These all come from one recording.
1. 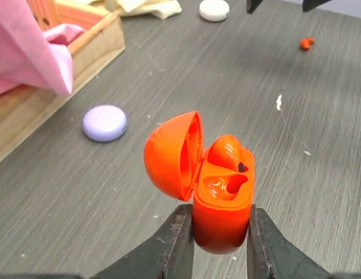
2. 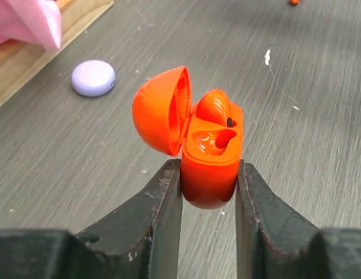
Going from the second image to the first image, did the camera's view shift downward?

No

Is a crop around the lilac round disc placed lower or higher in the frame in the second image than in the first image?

Higher

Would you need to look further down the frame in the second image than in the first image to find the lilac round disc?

No

